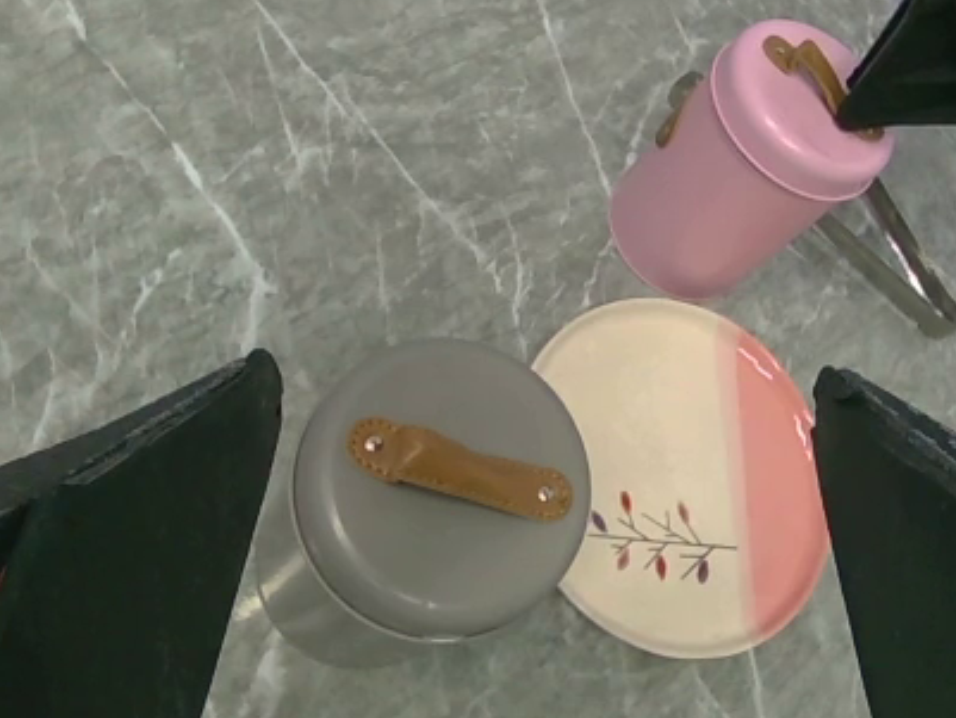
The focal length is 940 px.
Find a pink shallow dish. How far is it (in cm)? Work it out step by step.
Location: (704, 554)
Edges: (663, 302), (706, 657)
Size in pixels = √((706 − 663)² + (657 − 302)²) = 358 px
Real size ≈ 20.6 cm
Depth = focal length × real size / size in pixels = 940 × 20.6 / 358 = 54.1 cm
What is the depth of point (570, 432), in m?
0.354
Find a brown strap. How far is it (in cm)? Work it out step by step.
Location: (411, 456)
Edges: (350, 440), (571, 498)
Size in pixels = √((571 − 350)² + (498 − 440)²) = 228 px
Real size ≈ 8.2 cm
Depth = focal length × real size / size in pixels = 940 × 8.2 / 228 = 33.8 cm
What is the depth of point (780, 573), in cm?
54.2
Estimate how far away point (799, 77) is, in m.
0.497
